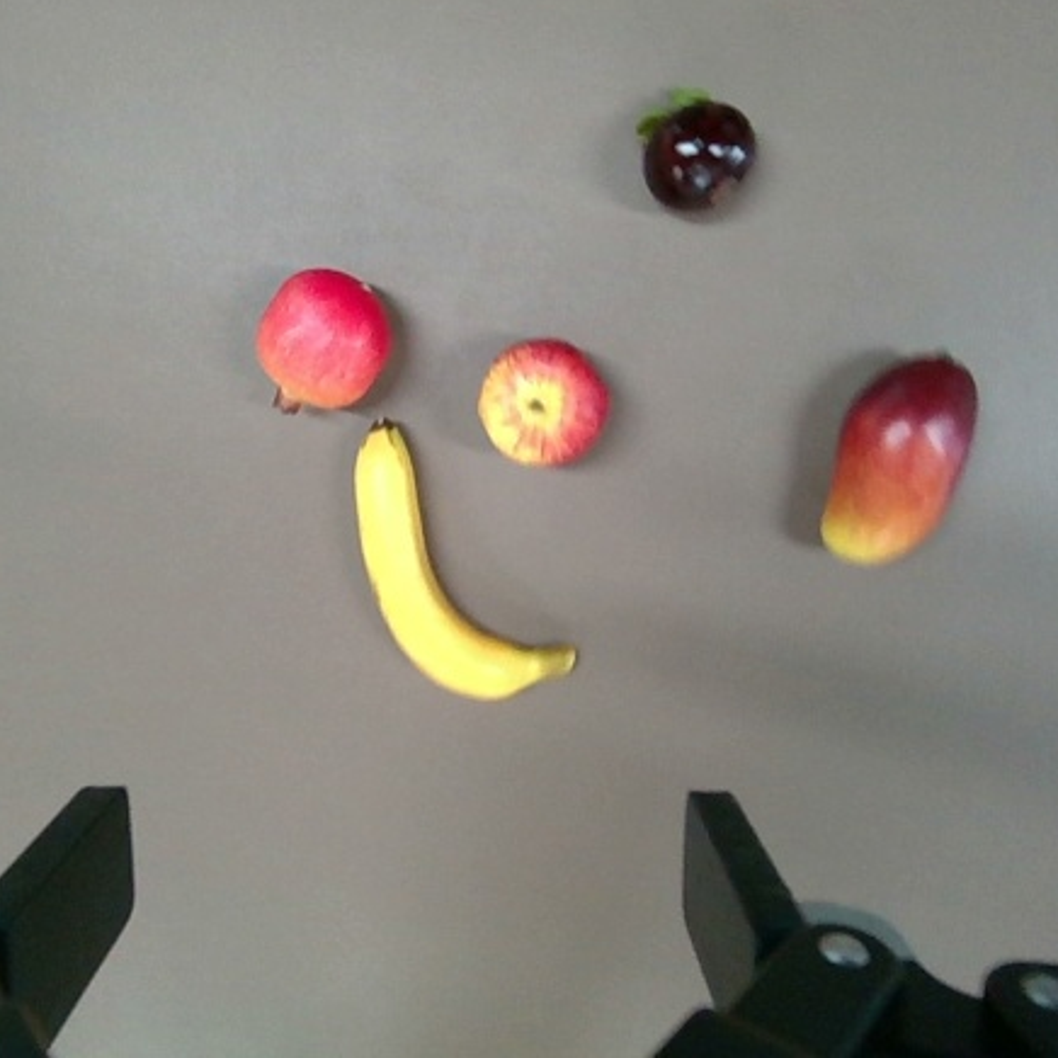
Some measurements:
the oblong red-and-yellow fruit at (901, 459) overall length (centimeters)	11.8
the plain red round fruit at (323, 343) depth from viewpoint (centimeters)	52.2
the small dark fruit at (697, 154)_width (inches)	2.4
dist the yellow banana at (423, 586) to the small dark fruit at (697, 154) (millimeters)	290
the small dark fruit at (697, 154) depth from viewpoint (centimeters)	50.0
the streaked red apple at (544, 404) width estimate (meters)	0.071
